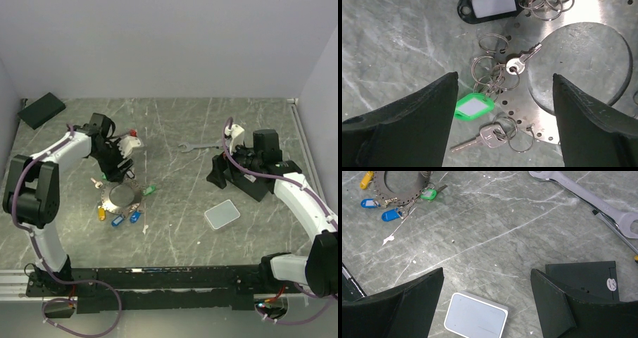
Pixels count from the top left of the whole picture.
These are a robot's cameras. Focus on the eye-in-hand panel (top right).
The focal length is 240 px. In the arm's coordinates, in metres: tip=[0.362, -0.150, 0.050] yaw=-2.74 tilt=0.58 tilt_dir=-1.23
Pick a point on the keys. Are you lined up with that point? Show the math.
Keys: pixel (522, 59)
Going straight down, the gripper lands at: (504, 58)
Offset right in the picture ≈ 0.014 m
Offset up in the picture ≈ -0.002 m
Picture right, in the arm's axes = (cos(yaw), sin(yaw)) = (cos(-2.74), sin(-2.74)) = (-0.920, -0.391)
Picture up, in the arm's axes = (-sin(yaw), cos(yaw)) = (0.391, -0.920)
Move = offset right · picture right + offset up · picture up = 0.014 · (-0.920, -0.391) + (-0.002) · (0.391, -0.920) = (-0.014, -0.004) m
Target = tip + move = (0.362, -0.150) + (-0.014, -0.004) = (0.348, -0.154) m
Length of the move = √((-0.014)² + (-0.004)²) = 0.015 m
Lined up (within 0.02 m)? 0.015 < 0.02, so yes
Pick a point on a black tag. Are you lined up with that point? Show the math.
Black tag: pixel (493, 4)
Going straight down, the gripper lands at: (504, 58)
Offset right in the picture ≈ -0.007 m
Offset up in the picture ≈ 0.041 m
Picture right, in the arm's axes = (cos(yaw), sin(yaw)) = (cos(-2.74), sin(-2.74)) = (-0.920, -0.391)
Picture up, in the arm's axes = (-sin(yaw), cos(yaw)) = (0.391, -0.920)
Move = offset right · picture right + offset up · picture up = -0.007 · (-0.920, -0.391) + 0.041 · (0.391, -0.920) = (0.022, -0.035) m
Target = tip + move = (0.362, -0.150) + (0.022, -0.035) = (0.384, -0.185) m
Length of the move = √(0.022² + (-0.035)²) = 0.041 m
Lined up (within 0.02 m)? 0.041 ≥ 0.02, so no
